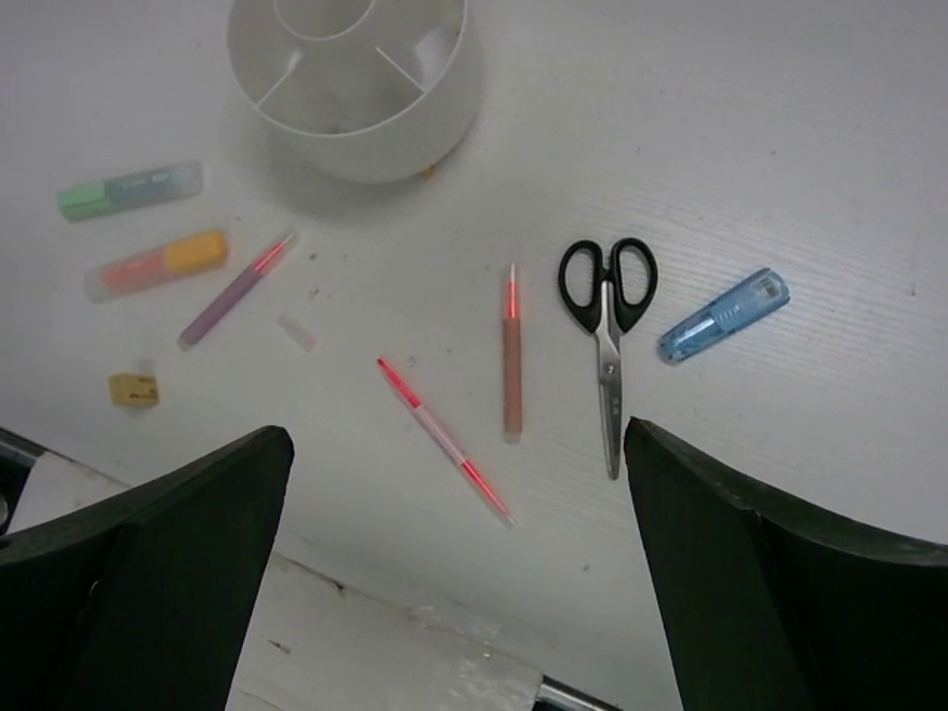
1. What's the along-axis gap between the gripper tips and the pen at pixel (406,396), in millimeters?
~156 millimetres
2. left or right to line up w/ the green highlighter?
left
3. Would a 700 millimetres advance of the TCP along its approach vector fall short of the green highlighter?
no
4. How far is the pen at pixel (406,396) displaced sideways from the gripper fingers, in millimeters?
left: 42 millimetres
